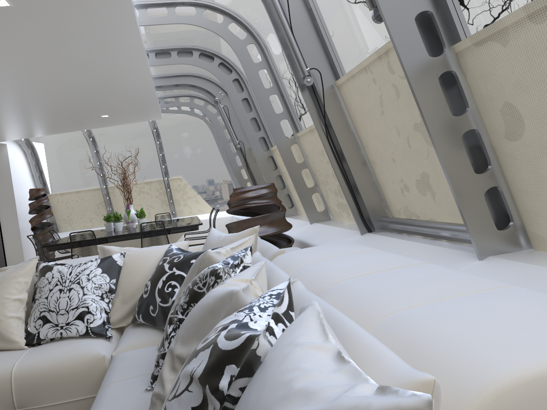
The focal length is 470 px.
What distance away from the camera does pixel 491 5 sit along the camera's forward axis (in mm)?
1954

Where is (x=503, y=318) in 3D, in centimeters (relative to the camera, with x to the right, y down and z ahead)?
(50, 25, 103)

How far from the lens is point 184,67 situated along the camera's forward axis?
7515 millimetres

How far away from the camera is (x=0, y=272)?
2.91 meters

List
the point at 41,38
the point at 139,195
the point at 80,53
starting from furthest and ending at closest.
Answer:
the point at 139,195
the point at 80,53
the point at 41,38

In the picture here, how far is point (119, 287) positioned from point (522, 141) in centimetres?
234

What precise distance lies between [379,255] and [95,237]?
5808 millimetres

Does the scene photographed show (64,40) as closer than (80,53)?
Yes

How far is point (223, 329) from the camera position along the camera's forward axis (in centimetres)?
111

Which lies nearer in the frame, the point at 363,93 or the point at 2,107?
the point at 363,93

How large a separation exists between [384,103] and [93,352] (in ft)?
7.35

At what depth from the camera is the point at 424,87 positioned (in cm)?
220

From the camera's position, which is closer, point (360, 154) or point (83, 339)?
point (83, 339)

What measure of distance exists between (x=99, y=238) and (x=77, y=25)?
3727 mm

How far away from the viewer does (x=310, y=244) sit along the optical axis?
4413 mm

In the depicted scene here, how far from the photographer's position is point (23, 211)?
10.8 meters

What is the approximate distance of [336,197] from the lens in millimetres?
4836

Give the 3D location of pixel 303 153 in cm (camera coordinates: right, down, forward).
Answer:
(34, -57, 526)

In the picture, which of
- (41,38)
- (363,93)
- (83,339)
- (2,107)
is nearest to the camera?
(83,339)

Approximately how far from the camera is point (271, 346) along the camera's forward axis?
3.26ft

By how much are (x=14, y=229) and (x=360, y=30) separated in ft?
33.0

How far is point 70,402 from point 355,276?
64.9 inches

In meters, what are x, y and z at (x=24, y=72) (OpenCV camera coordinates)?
(-2.92, -1.56, 5.55)
